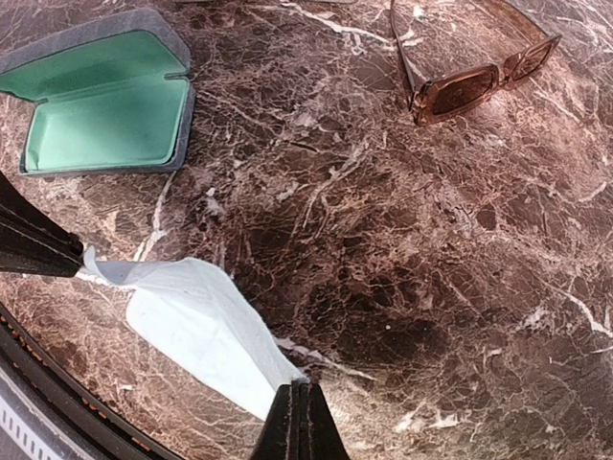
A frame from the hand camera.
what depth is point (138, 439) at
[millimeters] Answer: 185
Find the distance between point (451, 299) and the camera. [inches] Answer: 7.2
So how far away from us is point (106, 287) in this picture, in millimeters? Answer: 201
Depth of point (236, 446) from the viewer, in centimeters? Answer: 18.1
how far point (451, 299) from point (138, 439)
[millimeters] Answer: 235
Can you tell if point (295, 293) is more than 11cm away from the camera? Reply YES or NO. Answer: YES
